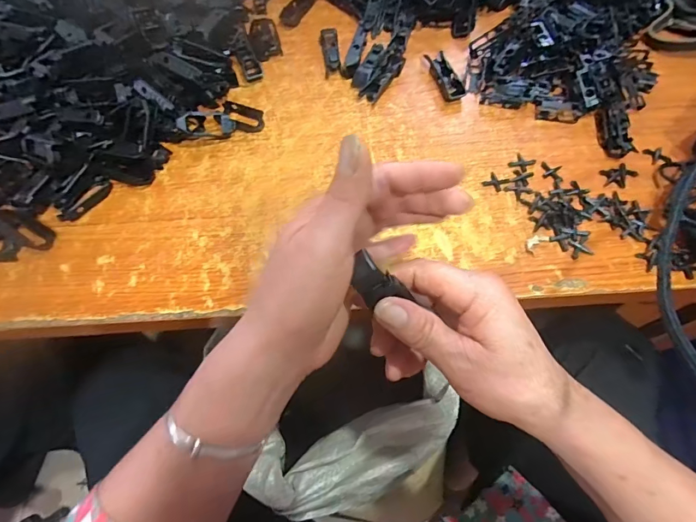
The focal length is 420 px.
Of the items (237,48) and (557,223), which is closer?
(557,223)

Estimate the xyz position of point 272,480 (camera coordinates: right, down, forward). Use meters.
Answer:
(-0.071, 0.205, 0.389)

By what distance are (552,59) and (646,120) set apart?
0.353ft

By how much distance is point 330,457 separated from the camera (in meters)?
0.390

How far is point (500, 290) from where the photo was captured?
23.2cm

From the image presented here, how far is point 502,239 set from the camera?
13.70 inches

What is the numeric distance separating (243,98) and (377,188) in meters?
0.257

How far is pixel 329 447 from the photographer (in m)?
0.399

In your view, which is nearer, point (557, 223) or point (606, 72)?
point (557, 223)

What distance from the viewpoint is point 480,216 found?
35.9 cm

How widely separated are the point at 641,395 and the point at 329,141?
0.409 m

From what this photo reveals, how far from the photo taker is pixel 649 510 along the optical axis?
0.226 m

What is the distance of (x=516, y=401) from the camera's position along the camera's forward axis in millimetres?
222

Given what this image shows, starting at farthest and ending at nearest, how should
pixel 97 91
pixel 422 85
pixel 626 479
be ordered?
pixel 422 85, pixel 97 91, pixel 626 479

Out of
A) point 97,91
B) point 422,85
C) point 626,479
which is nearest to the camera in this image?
point 626,479

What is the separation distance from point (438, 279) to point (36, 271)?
32.4 centimetres

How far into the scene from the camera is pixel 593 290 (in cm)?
32.8

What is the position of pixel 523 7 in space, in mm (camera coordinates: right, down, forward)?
(192, -277, 455)

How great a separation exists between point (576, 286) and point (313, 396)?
0.498 meters

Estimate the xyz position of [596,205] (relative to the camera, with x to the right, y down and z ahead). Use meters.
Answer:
(0.215, -0.048, 0.358)

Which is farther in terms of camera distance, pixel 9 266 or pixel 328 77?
pixel 328 77

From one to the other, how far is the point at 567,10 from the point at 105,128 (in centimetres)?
48.3

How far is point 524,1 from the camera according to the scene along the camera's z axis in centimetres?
46.0
